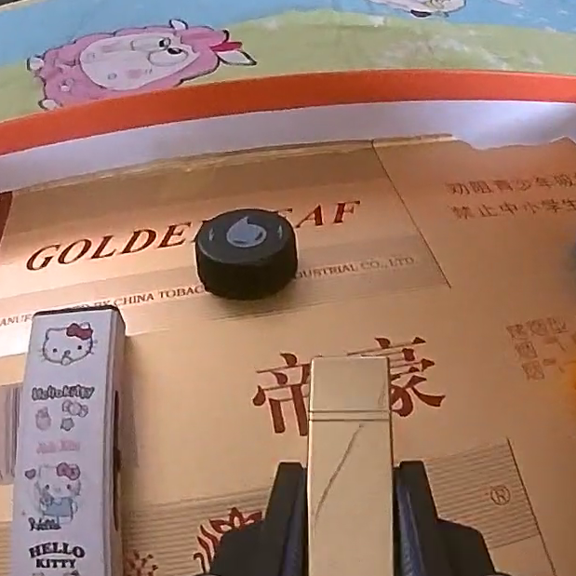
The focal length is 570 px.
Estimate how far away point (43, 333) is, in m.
0.13
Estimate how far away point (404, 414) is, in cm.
14.2
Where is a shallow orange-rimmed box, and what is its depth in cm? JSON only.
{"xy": [256, 92], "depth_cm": 19.0}
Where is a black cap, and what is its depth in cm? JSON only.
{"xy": [245, 255], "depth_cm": 15.4}
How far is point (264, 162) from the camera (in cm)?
20.5
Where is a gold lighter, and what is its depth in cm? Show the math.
Location: (349, 483)
Opposite edges: (308, 492), (393, 491)
Apparent span = √((393 − 308)² + (492 − 491)²) = 85 px
True span ≈ 1.7 cm
Depth = focal length × true span ÷ apparent span = 570 × 1.7 ÷ 85 = 11.4 cm
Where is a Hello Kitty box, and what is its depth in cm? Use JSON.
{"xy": [68, 464], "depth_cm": 11.4}
